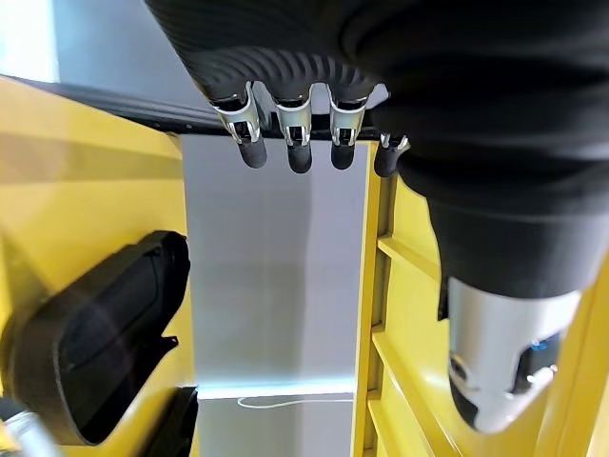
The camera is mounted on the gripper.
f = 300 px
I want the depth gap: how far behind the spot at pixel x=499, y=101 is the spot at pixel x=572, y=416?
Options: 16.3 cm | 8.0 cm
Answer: 16.3 cm
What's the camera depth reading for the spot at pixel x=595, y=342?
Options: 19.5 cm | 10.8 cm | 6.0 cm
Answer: 19.5 cm
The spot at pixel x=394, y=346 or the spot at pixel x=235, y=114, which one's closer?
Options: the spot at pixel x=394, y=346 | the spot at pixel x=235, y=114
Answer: the spot at pixel x=235, y=114
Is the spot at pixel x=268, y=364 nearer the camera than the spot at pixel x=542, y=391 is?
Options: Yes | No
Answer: No
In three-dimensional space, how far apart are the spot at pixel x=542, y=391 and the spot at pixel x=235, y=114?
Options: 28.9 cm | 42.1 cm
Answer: 28.9 cm
